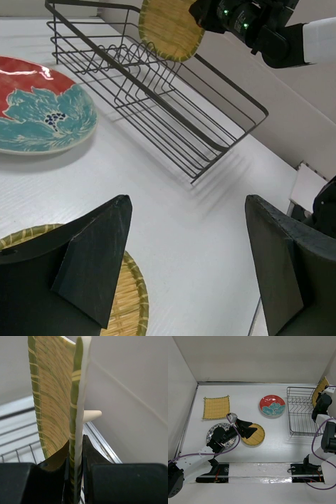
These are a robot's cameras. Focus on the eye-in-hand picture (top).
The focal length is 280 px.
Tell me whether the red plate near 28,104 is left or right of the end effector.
left
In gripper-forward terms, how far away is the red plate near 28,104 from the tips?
26.3 centimetres
